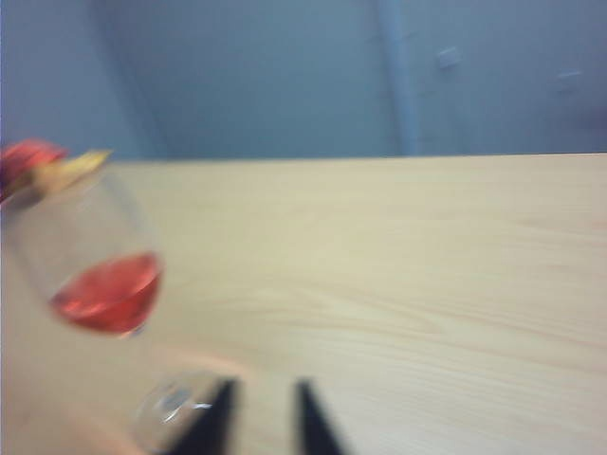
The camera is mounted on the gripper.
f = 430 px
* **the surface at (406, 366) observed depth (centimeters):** 34
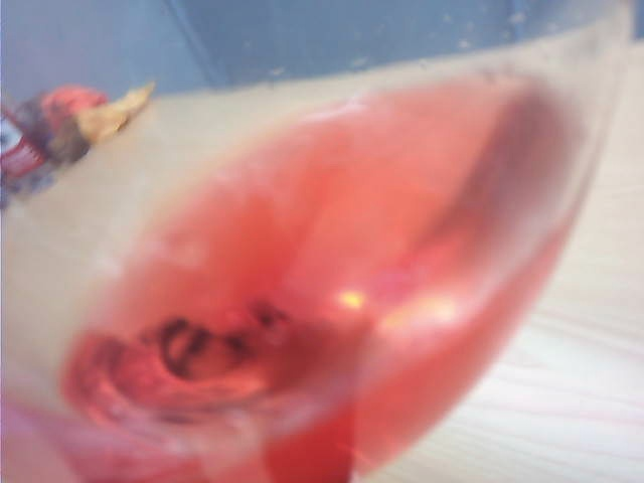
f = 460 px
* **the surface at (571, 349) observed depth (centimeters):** 24
